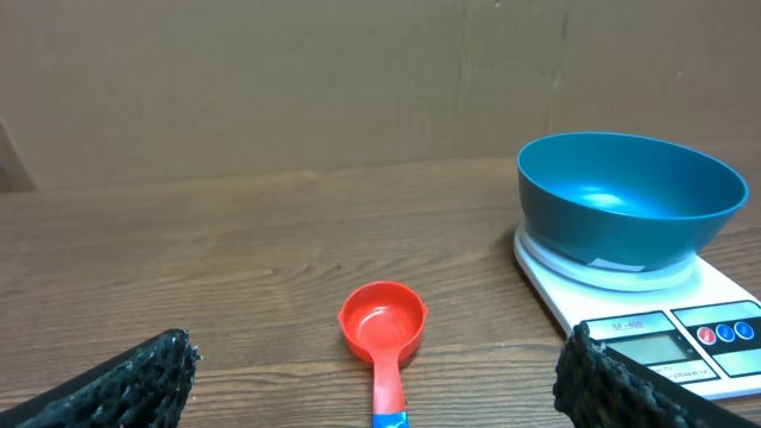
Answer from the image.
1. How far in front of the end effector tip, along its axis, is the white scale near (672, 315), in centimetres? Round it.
15 cm.
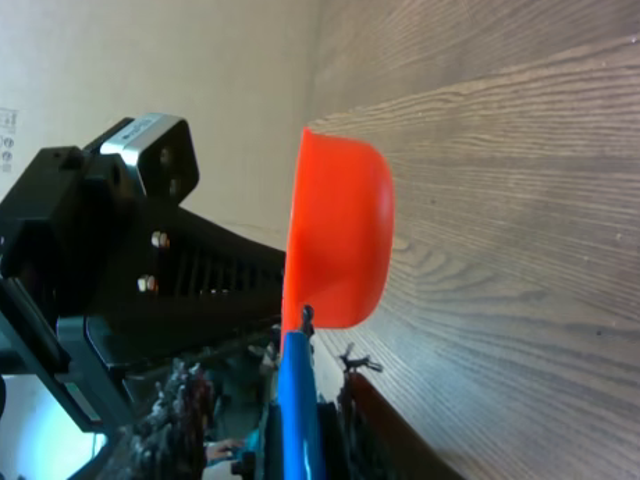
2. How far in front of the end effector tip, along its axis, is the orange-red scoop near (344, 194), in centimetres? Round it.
5 cm.
